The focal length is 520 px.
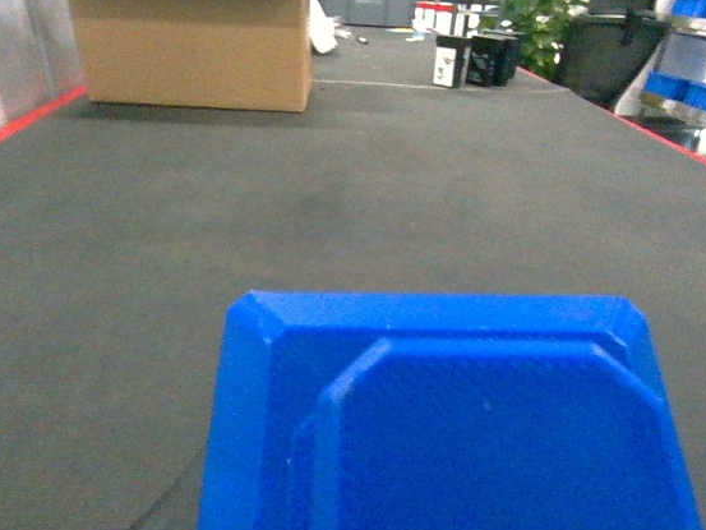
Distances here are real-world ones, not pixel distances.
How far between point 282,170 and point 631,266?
0.507 meters

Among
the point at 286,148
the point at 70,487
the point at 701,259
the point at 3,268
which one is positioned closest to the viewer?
the point at 70,487

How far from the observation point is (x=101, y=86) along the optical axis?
1.071m

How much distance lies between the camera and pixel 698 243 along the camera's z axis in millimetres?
671

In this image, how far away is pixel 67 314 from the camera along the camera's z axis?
0.464 m

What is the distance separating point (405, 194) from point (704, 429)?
474 mm

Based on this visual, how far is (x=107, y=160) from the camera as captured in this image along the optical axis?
812 mm

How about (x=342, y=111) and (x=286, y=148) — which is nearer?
(x=286, y=148)

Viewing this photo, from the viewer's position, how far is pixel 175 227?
0.624 m

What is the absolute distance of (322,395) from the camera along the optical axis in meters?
0.062

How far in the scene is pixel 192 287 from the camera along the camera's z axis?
0.512m

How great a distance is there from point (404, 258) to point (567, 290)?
0.178 meters

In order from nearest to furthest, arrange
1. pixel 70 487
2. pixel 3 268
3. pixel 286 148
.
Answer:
pixel 70 487 < pixel 3 268 < pixel 286 148

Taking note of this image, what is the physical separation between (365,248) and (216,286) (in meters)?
0.179

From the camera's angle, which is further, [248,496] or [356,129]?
[356,129]

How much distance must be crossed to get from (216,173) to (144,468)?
1.755 feet

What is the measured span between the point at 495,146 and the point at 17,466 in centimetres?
90.2

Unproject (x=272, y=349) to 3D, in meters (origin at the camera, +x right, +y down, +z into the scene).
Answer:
(-0.012, 0.013, 0.079)

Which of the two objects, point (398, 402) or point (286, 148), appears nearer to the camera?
point (398, 402)

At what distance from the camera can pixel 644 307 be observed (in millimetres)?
523

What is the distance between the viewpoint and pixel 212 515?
74 millimetres

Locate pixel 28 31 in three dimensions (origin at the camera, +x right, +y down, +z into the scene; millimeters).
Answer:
(-644, -465, 1037)

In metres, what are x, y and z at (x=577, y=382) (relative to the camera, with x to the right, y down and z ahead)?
(0.030, 0.016, 0.069)
